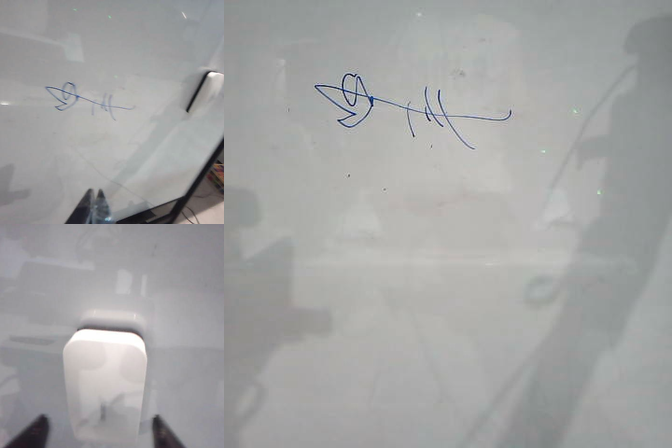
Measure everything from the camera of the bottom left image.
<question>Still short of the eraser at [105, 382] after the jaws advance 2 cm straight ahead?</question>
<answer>yes</answer>
